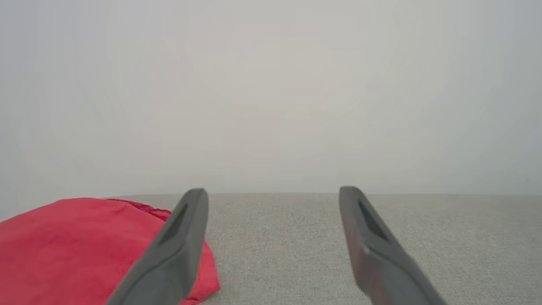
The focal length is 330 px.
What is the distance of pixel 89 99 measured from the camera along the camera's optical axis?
60.7 centimetres

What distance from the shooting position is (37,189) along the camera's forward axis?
0.689m

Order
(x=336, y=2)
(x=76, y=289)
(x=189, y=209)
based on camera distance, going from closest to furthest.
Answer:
1. (x=189, y=209)
2. (x=76, y=289)
3. (x=336, y=2)

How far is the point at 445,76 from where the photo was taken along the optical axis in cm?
60.6

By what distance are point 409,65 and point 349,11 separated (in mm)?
149

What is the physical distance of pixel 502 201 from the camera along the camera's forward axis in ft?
1.482

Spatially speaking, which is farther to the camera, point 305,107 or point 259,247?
point 305,107

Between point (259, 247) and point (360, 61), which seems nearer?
point (259, 247)

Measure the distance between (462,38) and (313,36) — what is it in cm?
27.5

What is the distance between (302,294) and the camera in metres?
0.313

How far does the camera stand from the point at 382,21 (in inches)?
22.17

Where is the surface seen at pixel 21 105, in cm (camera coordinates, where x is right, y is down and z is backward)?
(-46.6, -8.7, -61.3)

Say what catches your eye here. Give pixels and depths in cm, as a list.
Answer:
- garment (23, 287): 28.1 cm

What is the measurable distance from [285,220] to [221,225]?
0.082 m

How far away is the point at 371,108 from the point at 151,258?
59.7 centimetres

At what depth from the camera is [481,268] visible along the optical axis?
0.331 metres

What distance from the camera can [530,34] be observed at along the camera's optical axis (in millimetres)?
582

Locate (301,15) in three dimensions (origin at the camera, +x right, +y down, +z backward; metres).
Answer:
(0.052, -0.232, -0.552)
